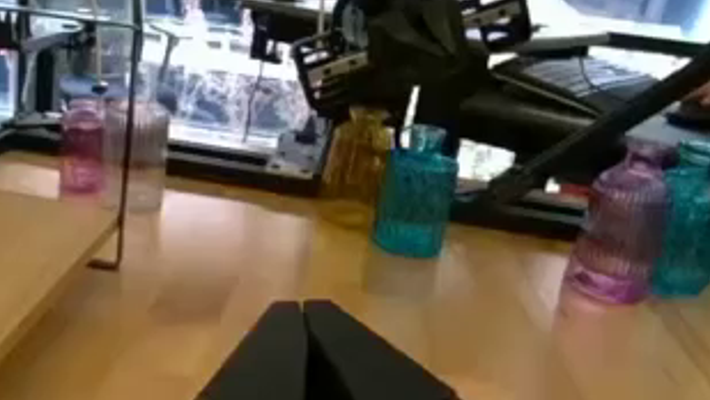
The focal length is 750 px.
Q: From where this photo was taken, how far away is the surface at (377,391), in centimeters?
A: Its depth is about 7.7 centimeters.
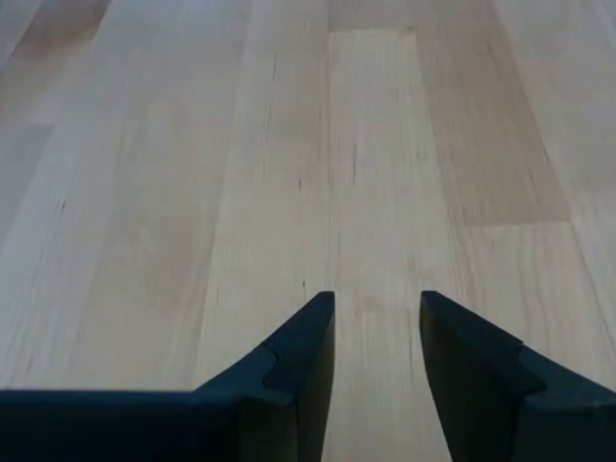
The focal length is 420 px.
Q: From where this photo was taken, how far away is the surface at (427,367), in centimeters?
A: Its depth is about 9.6 centimeters.
